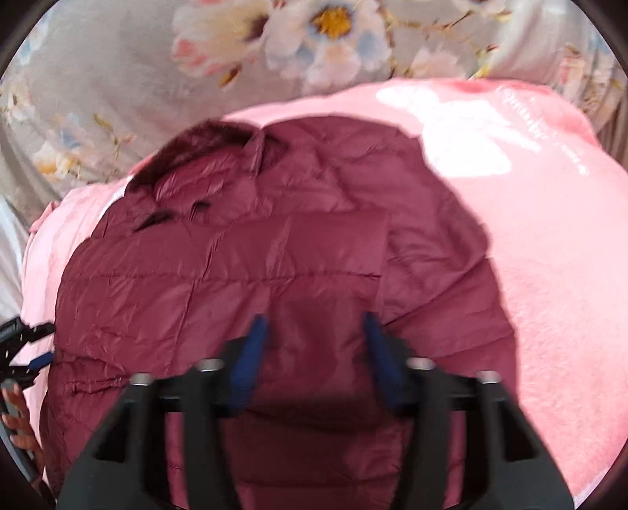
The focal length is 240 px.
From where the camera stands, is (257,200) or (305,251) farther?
(257,200)

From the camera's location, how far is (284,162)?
0.726 ft

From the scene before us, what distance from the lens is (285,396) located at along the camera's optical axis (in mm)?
99

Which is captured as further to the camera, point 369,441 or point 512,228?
point 512,228

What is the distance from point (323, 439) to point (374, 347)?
0.052 meters

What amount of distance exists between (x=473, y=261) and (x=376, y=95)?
0.359m

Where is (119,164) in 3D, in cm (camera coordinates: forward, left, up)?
(40.5, 46.1, 21.5)

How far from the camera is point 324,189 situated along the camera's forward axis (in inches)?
7.29

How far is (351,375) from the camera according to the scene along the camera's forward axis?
0.101 metres

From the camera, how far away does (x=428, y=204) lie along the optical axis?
0.159 meters

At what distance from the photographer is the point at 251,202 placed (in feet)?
0.660

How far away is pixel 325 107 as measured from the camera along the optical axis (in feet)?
1.105

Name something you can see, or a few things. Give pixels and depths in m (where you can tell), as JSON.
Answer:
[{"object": "jacket", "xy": [274, 243], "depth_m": 0.148}, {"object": "blanket", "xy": [550, 274]}]

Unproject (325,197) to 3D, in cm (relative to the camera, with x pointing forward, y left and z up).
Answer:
(18.1, -0.9, 4.3)

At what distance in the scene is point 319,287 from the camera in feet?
0.411

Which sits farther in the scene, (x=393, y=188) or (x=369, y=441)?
(x=393, y=188)

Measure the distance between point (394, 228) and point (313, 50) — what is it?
35.6 cm

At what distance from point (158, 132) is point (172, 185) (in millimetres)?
201
